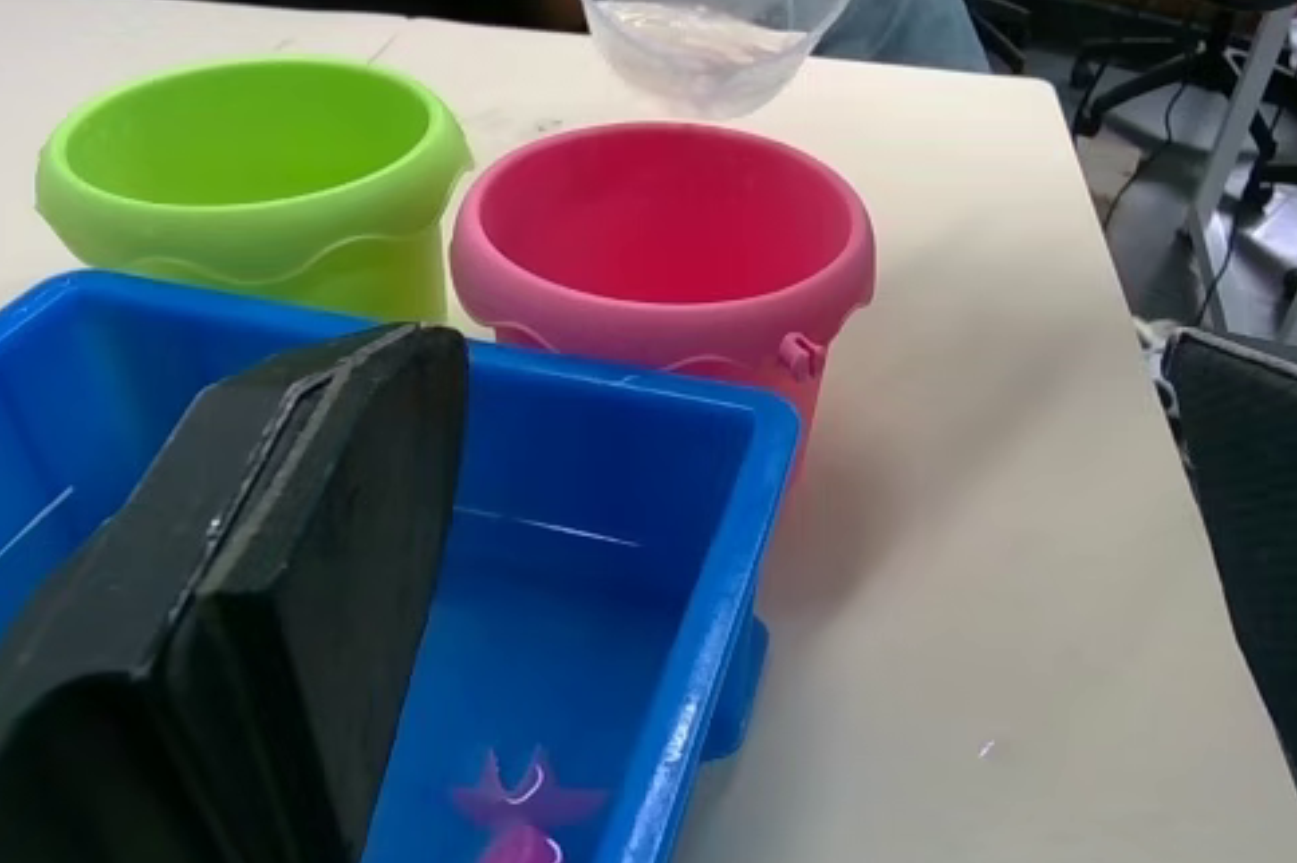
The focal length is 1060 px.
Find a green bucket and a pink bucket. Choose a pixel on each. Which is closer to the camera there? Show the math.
Green bucket: at (274, 210), depth: about 26.6 cm
Pink bucket: at (660, 245), depth: about 32.8 cm
Comparison: 26.6 < 32.8
Closer: green bucket
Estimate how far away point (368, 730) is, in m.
0.07
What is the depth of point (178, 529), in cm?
6.0
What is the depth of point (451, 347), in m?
0.09
